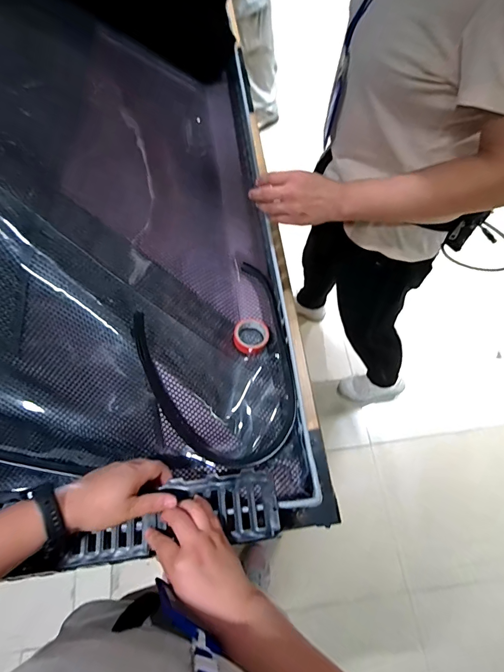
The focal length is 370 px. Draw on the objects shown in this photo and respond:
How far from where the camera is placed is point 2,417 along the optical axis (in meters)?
0.498

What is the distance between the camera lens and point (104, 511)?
370 mm

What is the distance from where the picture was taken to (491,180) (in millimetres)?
449

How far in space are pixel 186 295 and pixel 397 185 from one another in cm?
34.2

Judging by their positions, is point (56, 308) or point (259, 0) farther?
point (259, 0)

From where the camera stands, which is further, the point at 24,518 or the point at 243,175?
the point at 243,175

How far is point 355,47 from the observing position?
1.723 ft

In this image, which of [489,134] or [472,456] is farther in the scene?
[472,456]

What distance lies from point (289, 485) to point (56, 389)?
1.129 ft

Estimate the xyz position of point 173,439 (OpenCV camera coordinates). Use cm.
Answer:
(-11.1, 14.7, 51.9)

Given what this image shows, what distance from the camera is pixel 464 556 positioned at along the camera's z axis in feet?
3.983

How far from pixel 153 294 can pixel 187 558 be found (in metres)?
0.336

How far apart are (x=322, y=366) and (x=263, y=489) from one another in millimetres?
1203

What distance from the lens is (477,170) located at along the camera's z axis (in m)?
0.452

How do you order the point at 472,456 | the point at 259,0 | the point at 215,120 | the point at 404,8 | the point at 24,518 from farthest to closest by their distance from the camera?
the point at 259,0 > the point at 472,456 > the point at 215,120 > the point at 404,8 > the point at 24,518

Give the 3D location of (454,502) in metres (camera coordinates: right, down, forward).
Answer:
(0.703, 0.577, 1.271)

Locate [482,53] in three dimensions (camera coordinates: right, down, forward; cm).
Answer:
(24.5, -29.9, 38.8)

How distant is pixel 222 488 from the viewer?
442 mm

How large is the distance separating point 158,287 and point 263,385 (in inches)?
8.54

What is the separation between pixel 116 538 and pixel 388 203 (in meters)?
0.559

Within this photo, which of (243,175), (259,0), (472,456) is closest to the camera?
(243,175)

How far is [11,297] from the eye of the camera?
0.455m

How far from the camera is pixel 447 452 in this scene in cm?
132.9
